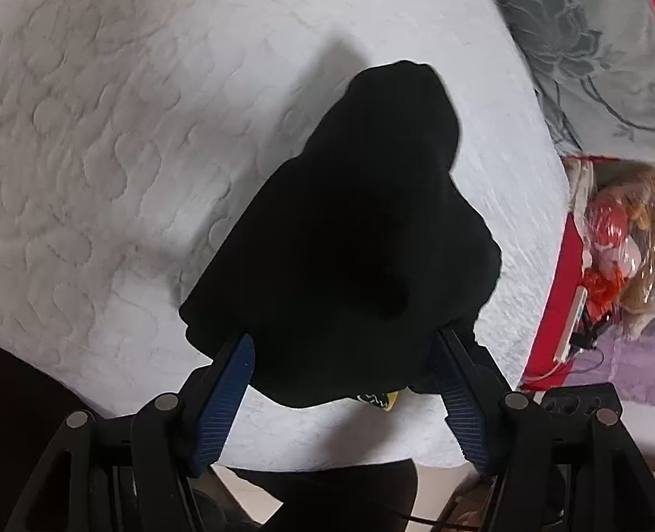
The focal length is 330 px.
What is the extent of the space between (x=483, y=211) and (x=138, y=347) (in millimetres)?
292

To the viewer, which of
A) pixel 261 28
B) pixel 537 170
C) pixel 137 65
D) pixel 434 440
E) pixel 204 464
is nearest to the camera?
pixel 204 464

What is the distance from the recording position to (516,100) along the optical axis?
33.1cm

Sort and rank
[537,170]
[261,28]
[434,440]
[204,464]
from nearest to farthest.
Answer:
[204,464]
[261,28]
[434,440]
[537,170]

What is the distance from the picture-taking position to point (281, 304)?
0.409 feet

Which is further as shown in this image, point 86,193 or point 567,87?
point 567,87

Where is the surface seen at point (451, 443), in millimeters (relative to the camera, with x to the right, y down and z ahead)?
(148, 219, 345)

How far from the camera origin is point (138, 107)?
0.102m

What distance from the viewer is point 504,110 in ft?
0.996

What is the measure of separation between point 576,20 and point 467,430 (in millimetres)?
478

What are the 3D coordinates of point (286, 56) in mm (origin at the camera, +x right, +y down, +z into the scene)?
(-21, -100, 136)

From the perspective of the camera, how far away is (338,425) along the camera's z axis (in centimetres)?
21.6

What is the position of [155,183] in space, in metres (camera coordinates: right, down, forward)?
(-0.068, -0.032, 0.116)

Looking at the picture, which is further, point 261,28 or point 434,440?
point 434,440

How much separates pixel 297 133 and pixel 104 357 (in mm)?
137

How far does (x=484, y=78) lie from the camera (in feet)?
0.874

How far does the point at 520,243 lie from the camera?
370 mm

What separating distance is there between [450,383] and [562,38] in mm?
477

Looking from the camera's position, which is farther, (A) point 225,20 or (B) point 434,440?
(B) point 434,440

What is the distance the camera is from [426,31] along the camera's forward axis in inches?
7.86

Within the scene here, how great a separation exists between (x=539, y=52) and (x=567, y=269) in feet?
1.880

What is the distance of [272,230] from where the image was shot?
0.420ft

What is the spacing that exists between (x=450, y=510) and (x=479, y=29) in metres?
2.356
